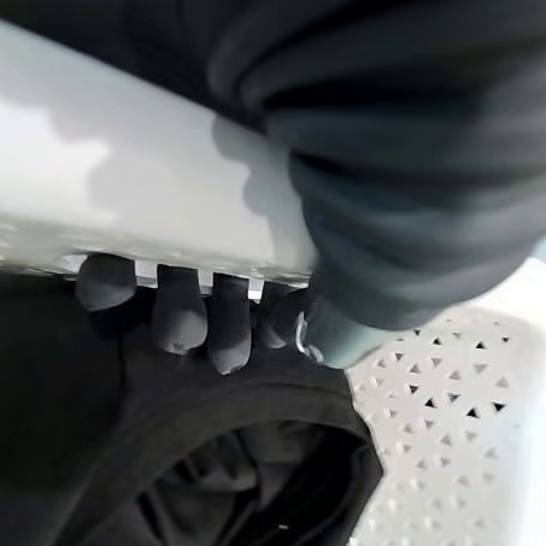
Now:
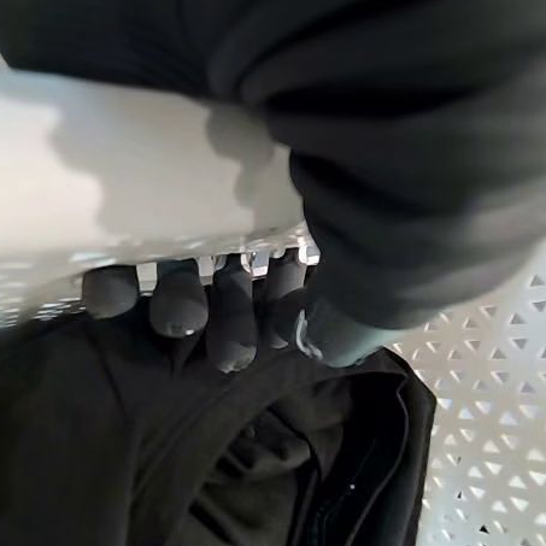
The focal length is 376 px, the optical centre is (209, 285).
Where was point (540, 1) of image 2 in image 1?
on the gripper
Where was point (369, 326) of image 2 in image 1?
on the gripper
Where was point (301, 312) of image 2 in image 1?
on the gripper
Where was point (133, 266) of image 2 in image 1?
on the gripper
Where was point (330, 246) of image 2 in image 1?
on the gripper
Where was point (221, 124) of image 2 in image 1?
moved
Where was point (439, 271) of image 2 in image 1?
on the gripper
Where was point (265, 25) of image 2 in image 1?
on the gripper
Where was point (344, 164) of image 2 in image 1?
on the gripper
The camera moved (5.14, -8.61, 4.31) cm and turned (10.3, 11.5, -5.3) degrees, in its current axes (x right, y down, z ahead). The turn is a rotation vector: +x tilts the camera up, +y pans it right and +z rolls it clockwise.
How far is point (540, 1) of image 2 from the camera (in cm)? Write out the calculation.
Match in image 1: it moves with the camera, so can't triangulate
Estimated depth ≈ 3.6 cm
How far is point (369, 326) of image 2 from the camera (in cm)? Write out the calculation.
Match in image 1: it moves with the camera, so can't triangulate
Estimated depth ≈ 8.3 cm
